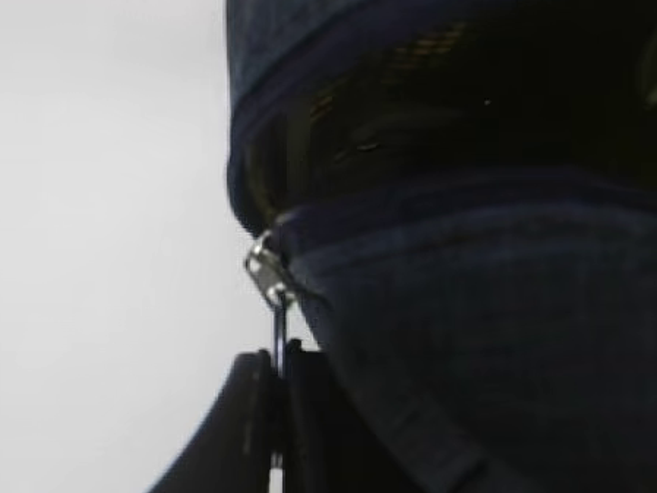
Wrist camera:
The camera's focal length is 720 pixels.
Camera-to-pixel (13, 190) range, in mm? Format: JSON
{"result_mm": 258}

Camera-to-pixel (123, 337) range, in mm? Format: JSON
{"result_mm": 232}

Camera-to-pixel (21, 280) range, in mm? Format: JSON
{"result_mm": 243}

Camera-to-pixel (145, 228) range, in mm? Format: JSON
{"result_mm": 249}

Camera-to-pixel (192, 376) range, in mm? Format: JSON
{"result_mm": 225}

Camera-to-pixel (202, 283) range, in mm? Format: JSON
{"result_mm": 239}

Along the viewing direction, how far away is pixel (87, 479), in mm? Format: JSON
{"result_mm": 213}

